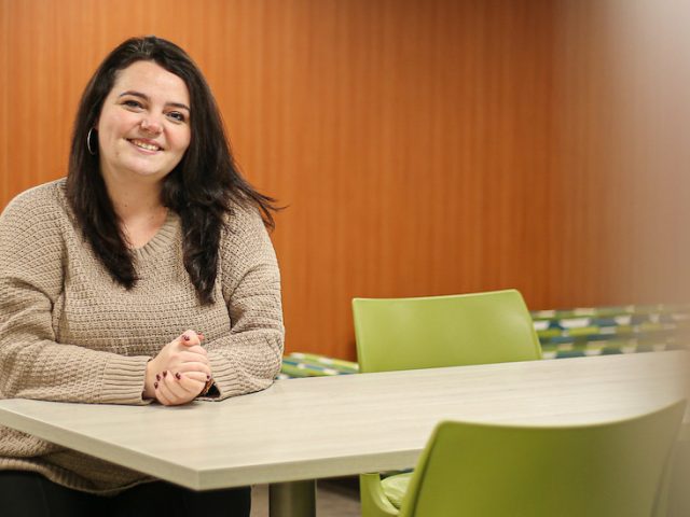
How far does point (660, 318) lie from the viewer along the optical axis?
8.8 inches

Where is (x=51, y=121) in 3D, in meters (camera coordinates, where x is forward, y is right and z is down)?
(4.22, -1.28, -0.60)

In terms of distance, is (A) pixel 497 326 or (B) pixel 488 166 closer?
(A) pixel 497 326

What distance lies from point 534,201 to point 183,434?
433 centimetres

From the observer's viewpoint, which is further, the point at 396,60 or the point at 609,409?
the point at 396,60

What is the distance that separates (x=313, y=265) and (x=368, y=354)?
237 centimetres

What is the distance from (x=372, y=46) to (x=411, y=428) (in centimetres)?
369

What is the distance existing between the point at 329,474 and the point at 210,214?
0.93m

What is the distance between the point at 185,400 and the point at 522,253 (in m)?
4.02

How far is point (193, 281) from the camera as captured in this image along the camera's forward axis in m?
2.02

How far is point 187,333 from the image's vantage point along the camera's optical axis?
1.77 metres

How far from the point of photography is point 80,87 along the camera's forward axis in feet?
14.0

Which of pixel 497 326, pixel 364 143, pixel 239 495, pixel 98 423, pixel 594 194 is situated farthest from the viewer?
pixel 364 143

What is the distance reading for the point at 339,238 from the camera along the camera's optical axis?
497 cm

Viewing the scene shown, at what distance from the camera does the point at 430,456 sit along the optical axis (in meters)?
1.15

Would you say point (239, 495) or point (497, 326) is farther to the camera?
point (497, 326)

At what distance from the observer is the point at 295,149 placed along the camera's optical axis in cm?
481

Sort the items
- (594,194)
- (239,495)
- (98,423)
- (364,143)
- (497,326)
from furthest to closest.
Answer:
(364,143) > (497,326) > (239,495) > (98,423) > (594,194)

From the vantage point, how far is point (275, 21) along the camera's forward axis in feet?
15.4

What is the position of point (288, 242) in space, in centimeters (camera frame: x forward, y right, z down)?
(482, -28, -8)

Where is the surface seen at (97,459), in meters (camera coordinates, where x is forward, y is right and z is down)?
(1.87, -0.48, 0.39)

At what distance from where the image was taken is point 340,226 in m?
4.97

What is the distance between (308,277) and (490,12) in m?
1.83
